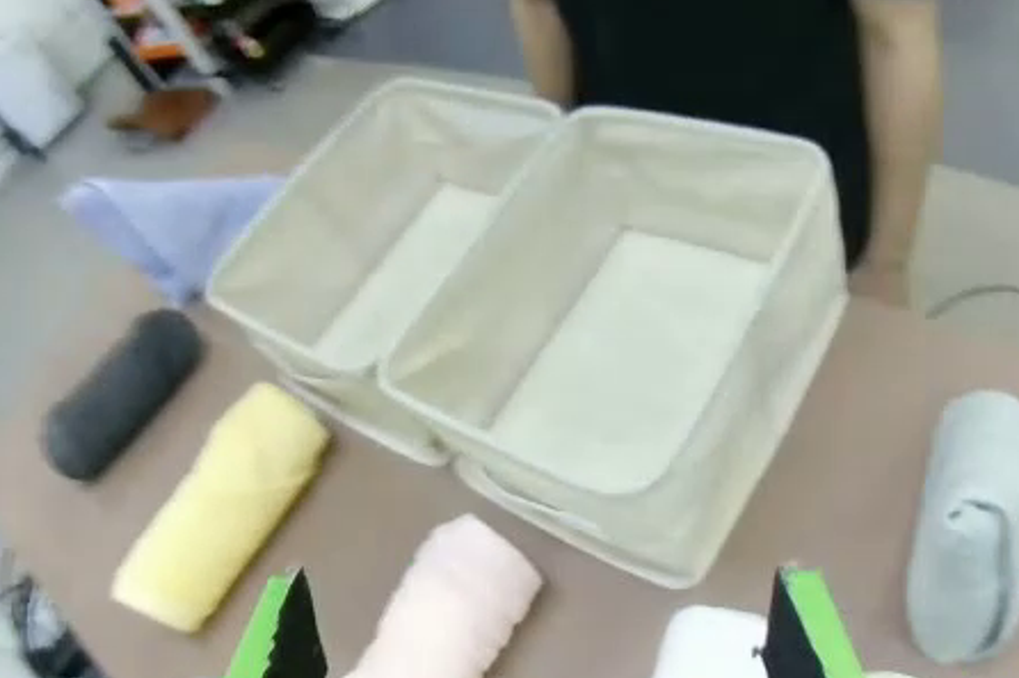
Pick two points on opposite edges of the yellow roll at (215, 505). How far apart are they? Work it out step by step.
Real span ≈ 8.5 cm
Edge pixels: (180, 482), (266, 540)
Span in pixels = √((266 - 180)² + (540 - 482)²) = 104 px
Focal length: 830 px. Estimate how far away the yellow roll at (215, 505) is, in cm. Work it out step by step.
Distance = focal length × real span / span in pixels = 830 × 8.5 / 104 = 67.8 cm
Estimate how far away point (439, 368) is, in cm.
59.6
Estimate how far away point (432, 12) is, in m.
2.910
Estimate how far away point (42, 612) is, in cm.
88.0
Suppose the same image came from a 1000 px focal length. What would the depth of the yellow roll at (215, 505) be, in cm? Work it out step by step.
Distance = focal length × real span / span in pixels = 1000 × 8.5 / 104 = 81.7 cm
